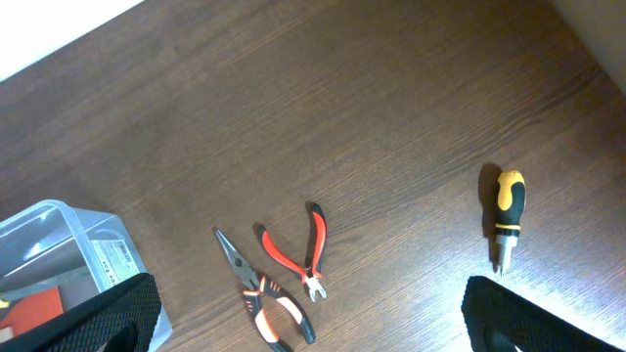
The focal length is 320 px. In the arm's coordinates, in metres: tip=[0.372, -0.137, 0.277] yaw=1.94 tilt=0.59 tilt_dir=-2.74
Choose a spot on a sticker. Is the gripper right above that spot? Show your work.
Sticker: pixel (118, 264)
Spot straight below the gripper: (317, 244)
Offset right in the picture ≈ -0.202 m
Offset up in the picture ≈ -0.020 m
Picture right, in the arm's axes = (cos(yaw), sin(yaw)) = (cos(1.94), sin(1.94)) = (-0.361, 0.933)
Picture up, in the arm's axes = (-sin(yaw), cos(yaw)) = (-0.933, -0.361)
Move = offset right · picture right + offset up · picture up = -0.202 · (-0.361, 0.933) + (-0.020) · (-0.933, -0.361) = (0.092, -0.181) m
New position = tip + move = (0.372, -0.137) + (0.092, -0.181) = (0.464, -0.318) m
Distance to move = √(0.092² + (-0.181)²) = 0.203 m
Lined up (within 0.02 m)? 0.203 ≥ 0.02, so no
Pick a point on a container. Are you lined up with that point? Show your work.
Container: pixel (64, 241)
Spot straight below the gripper: (317, 244)
Offset right in the picture ≈ -0.307 m
Offset up in the picture ≈ 0.002 m
Picture right, in the arm's axes = (cos(yaw), sin(yaw)) = (cos(1.94), sin(1.94)) = (-0.361, 0.933)
Picture up, in the arm's axes = (-sin(yaw), cos(yaw)) = (-0.933, -0.361)
Move = offset right · picture right + offset up · picture up = -0.307 · (-0.361, 0.933) + 0.002 · (-0.933, -0.361) = (0.109, -0.287) m
New position = tip + move = (0.372, -0.137) + (0.109, -0.287) = (0.481, -0.424) m
Distance to move = √(0.109² + (-0.287)²) = 0.307 m
Lined up (within 0.02 m)? 0.307 ≥ 0.02, so no
